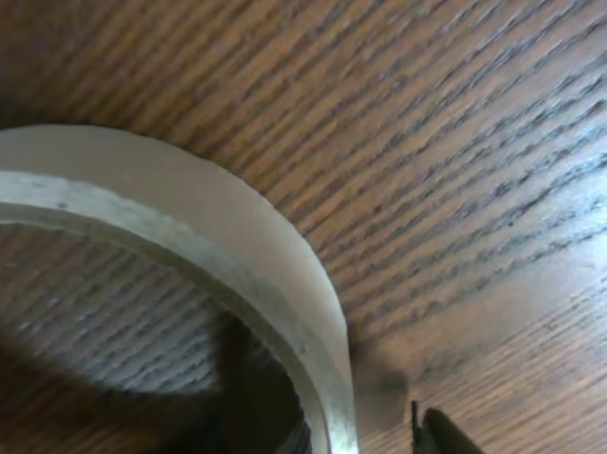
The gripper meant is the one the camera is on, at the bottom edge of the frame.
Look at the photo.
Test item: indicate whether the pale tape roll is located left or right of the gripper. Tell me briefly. left
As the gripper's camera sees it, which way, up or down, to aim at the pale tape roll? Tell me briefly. Up from the camera's view.
